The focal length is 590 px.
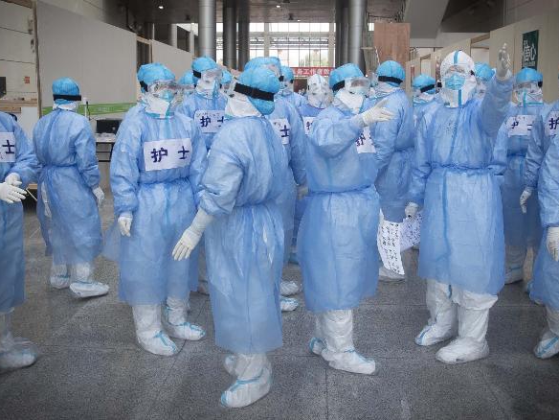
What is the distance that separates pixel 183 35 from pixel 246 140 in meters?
26.5

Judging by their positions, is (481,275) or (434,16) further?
(434,16)

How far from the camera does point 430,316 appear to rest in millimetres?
4114

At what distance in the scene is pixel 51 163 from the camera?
14.4 ft

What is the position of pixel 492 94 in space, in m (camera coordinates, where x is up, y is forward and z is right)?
(0.58, 2.97, 1.07)

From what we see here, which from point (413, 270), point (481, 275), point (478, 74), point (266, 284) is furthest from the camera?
point (413, 270)

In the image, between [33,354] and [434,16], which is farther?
[434,16]

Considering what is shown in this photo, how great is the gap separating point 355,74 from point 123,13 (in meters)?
16.2

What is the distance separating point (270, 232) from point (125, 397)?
1154 millimetres

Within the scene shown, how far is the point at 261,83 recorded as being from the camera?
272 cm

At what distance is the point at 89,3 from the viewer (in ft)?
46.8

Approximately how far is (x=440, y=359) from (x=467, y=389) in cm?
35

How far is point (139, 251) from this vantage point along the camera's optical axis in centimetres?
338

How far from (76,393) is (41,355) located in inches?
23.6

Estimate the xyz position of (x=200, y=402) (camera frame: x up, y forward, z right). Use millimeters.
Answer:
(-967, 2987, -397)

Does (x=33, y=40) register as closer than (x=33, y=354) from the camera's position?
No

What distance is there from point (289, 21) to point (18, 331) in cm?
2250

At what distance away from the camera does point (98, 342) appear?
374cm

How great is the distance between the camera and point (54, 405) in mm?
2940

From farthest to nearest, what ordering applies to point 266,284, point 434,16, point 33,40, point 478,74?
point 434,16 > point 33,40 > point 478,74 > point 266,284

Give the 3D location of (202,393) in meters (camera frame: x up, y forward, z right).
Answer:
(-0.95, 3.08, -0.40)

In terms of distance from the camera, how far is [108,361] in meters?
3.46

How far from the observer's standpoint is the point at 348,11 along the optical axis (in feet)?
61.2
